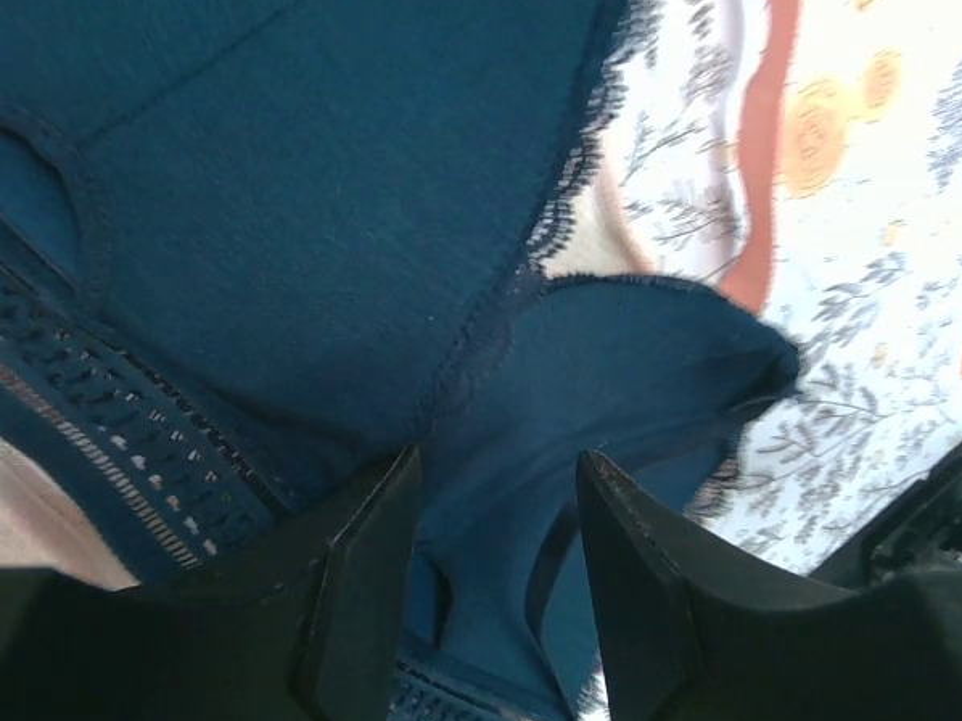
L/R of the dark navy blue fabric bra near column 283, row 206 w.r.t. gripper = left
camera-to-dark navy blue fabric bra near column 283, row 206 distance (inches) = 4.6
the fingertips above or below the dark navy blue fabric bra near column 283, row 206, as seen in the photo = below
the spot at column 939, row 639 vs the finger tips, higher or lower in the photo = lower
